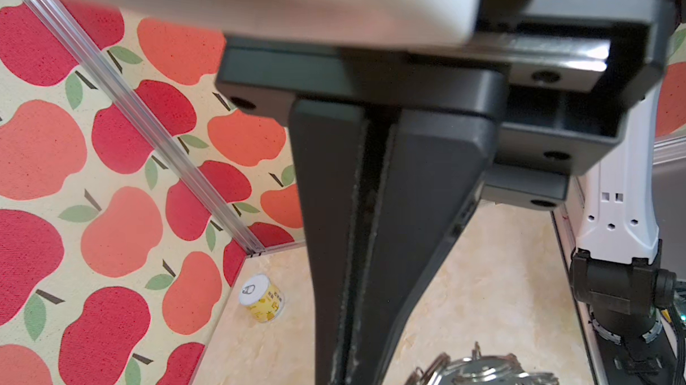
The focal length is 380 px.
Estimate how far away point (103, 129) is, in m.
0.772
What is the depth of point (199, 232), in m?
0.936
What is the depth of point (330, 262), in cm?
9.3
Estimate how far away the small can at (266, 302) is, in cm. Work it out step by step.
Real size ≈ 9.4 cm
Endpoints: (246, 282), (278, 314)
Size in the image = √((278 - 246)² + (314 - 282)²) = 45 px
Depth = focal length · real size / size in the image = 380 · 9.4 / 45 = 79.4 cm
